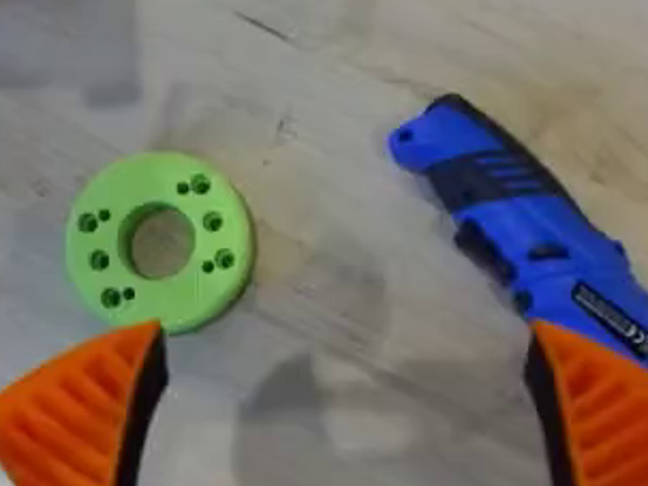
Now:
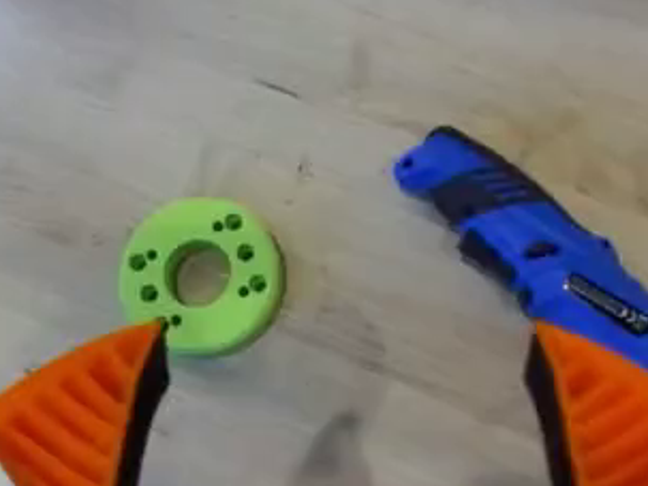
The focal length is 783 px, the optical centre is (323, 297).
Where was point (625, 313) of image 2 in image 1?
[633, 333]
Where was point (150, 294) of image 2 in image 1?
[101, 260]
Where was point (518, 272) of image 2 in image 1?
[518, 274]
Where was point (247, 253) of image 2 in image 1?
[214, 221]
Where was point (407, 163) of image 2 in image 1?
[405, 135]
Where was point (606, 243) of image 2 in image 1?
[619, 247]
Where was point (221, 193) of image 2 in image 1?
[188, 147]
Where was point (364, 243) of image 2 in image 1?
[348, 217]
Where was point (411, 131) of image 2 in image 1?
[411, 91]
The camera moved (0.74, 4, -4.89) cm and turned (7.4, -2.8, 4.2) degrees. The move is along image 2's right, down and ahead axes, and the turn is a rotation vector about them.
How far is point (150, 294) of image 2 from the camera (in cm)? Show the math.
Same point in image 1: (101, 260)
Lens distortion: small
Corrected for the turn = (101, 260) rotated by (-7.4, 2.8, -4.2) degrees = (143, 376)
Disparity in y = 376 - 294 = 82 px
Pixels from centre = 376 - 297 = 79 px
Depth = (focal length * move down - pixels from centre * move ahead) / disparity = (783 * 4 - 79 * (-4.89)) / 82 = (3132 - (-386.31)) / 82 = 3518.31 / 82 = 42.9 cm
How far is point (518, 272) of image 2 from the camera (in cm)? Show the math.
Same point in image 1: (518, 274)
Lens distortion: small
Corrected for the turn = (518, 274) rotated by (-7.4, 2.8, -4.2) degrees = (561, 360)
Disparity in y = 360 - 272 = 88 px
Pixels from centre = 360 - 297 = 63 px
Depth = (focal length * move down - pixels from centre * move ahead) / disparity = (783 * 4 - 63 * (-4.89)) / 88 = (3132 - (-308.07)) / 88 = 3440.07 / 88 = 39.1 cm
